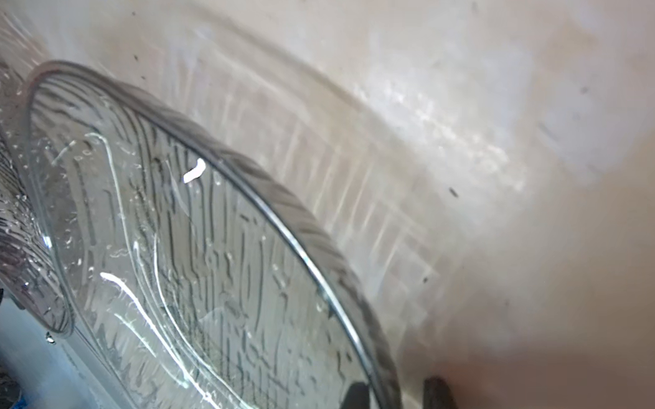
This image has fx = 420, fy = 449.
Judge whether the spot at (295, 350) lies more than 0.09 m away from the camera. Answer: yes
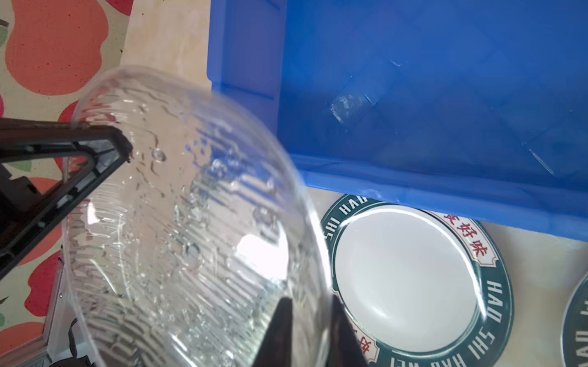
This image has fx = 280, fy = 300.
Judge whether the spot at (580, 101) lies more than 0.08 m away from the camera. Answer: yes
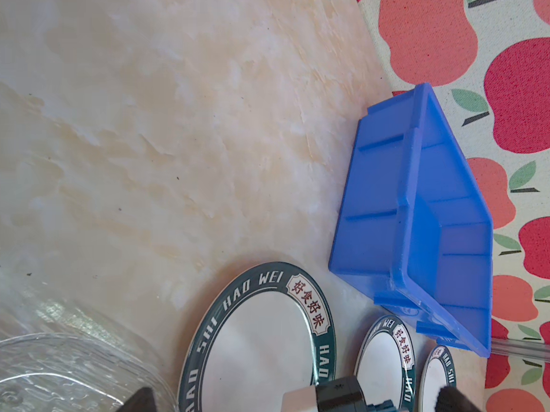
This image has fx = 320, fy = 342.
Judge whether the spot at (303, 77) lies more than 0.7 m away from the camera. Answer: no
